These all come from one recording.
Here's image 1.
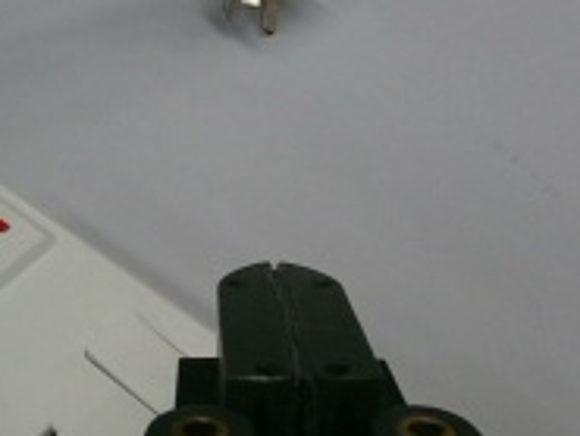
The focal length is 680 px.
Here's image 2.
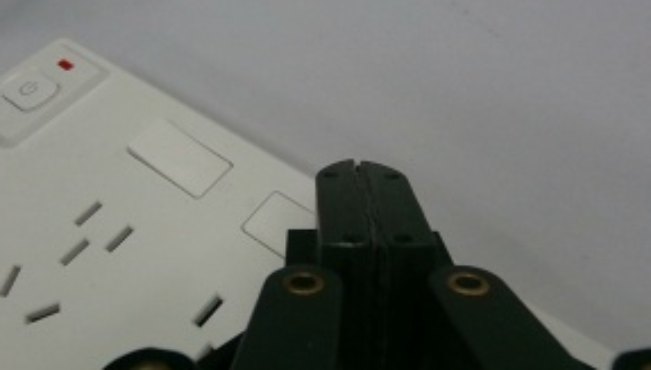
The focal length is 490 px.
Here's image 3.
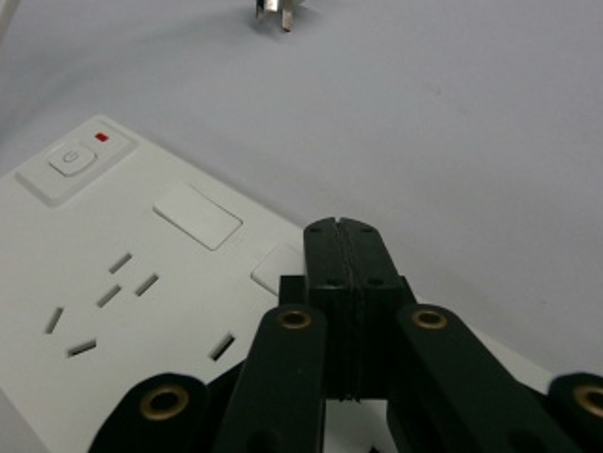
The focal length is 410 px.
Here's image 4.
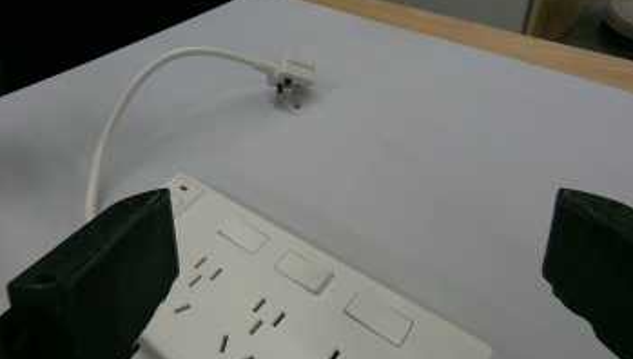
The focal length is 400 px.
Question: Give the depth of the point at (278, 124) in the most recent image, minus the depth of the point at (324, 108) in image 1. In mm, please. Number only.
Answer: 102

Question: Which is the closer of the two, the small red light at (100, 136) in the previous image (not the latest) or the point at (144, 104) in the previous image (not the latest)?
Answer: small red light at (100, 136) in the previous image (not the latest)

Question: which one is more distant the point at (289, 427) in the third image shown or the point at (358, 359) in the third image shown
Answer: point at (358, 359) in the third image shown

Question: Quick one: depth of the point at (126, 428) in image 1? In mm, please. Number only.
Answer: 131

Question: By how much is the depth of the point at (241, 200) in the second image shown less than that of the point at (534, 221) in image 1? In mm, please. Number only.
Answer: 77

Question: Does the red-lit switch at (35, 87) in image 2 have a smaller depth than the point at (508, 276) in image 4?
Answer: Yes

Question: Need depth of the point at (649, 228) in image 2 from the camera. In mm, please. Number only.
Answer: 141

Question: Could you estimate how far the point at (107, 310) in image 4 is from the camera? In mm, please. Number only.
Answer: 67

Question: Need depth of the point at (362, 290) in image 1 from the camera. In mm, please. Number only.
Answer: 185

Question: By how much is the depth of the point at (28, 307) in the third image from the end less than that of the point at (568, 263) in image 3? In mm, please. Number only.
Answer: 27

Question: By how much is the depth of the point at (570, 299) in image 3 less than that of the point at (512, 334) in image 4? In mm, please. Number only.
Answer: 59

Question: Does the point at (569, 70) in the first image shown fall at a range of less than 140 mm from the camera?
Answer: No

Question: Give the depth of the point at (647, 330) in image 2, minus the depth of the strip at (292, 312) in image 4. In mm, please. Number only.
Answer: -61

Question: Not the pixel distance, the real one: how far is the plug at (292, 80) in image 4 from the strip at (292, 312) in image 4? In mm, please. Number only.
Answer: 215

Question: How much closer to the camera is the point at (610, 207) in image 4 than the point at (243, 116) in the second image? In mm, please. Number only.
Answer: 96

